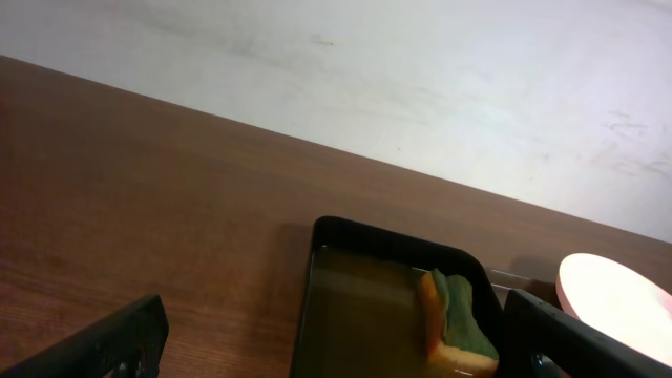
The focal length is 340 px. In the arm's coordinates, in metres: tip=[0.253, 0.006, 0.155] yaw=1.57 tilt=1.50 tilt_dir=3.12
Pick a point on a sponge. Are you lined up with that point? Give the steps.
Sponge: at (457, 331)
Spot straight below the gripper: below the image
Offset right in the image: about 0.152 m
Offset up in the image: about 0.130 m
Image right, in the arm's axes = (cos(yaw), sin(yaw)) = (cos(1.57), sin(1.57)) = (0.001, 1.000)
Image up, in the arm's axes = (-sin(yaw), cos(yaw)) = (-1.000, 0.001)
Move = offset right * image right + offset up * image up = 0.152 * (0.001, 1.000) + 0.130 * (-1.000, 0.001) = (-0.130, 0.152) m
Target = tip + move = (0.253, 0.006) + (-0.130, 0.152) = (0.123, 0.158) m
Length of the move = sqrt((-0.130)^2 + 0.152^2) = 0.200 m
Lined up (within 0.02 m)? 0.200 >= 0.02, so no
